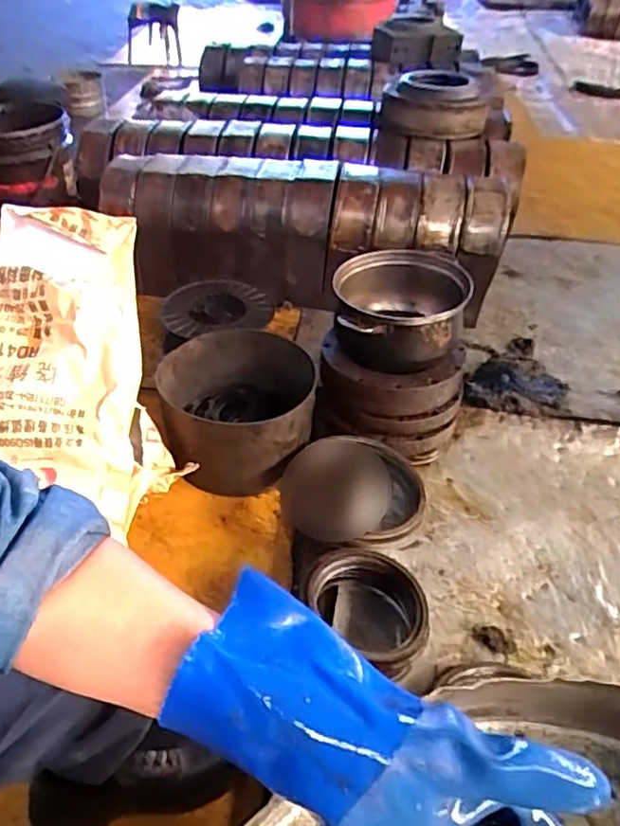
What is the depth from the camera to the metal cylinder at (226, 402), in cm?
103.1
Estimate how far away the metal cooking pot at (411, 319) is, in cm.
100.0
